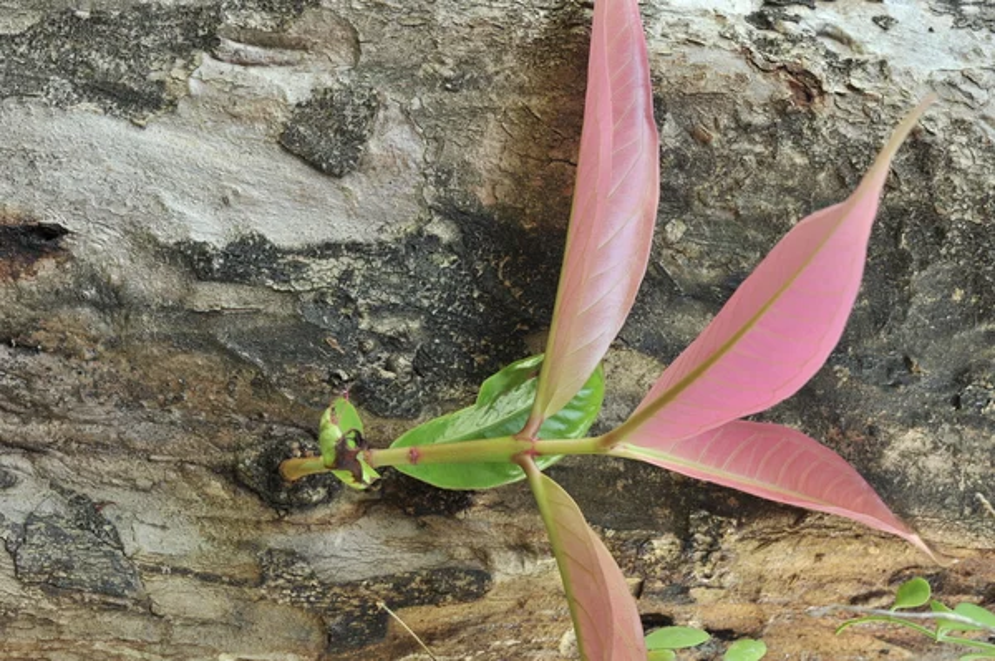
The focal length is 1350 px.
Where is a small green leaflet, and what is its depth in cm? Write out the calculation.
Position in the image: (498, 423)
Opposite edges: (398, 469), (602, 381)
Size in pixels = √((602 − 398)² + (469 − 381)²) = 222 px
Physical size ≈ 6.8 cm
Depth = focal length × physical size ÷ size in pixels = 1350 × 6.8 ÷ 222 = 41.4 cm
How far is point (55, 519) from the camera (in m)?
0.442
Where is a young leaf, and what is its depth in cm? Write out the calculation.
Position in the image: (771, 322)
Opposite edges: (649, 444), (931, 100)
Size in pixels = √((931 − 649)² + (444 − 100)²) = 445 px
Physical size ≈ 11.3 cm
Depth = focal length × physical size ÷ size in pixels = 1350 × 11.3 ÷ 445 = 34.3 cm
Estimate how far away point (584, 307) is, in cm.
38.4
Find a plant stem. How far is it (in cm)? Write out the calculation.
Position in the image: (453, 453)
Opposite edges: (281, 466), (599, 443)
Size in pixels = √((599 − 281)² + (466 − 443)²) = 319 px
Physical size ≈ 9.2 cm
Depth = focal length × physical size ÷ size in pixels = 1350 × 9.2 ÷ 319 = 38.9 cm
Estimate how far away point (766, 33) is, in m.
0.446
